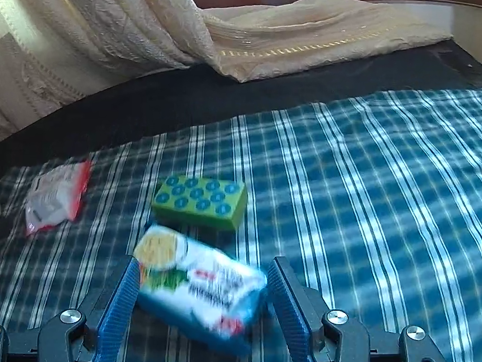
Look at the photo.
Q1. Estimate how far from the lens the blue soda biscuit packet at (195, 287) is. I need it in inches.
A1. 5.2

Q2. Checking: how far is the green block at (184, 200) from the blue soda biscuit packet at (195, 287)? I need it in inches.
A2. 2.6

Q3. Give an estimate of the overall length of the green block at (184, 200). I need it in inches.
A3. 2.5

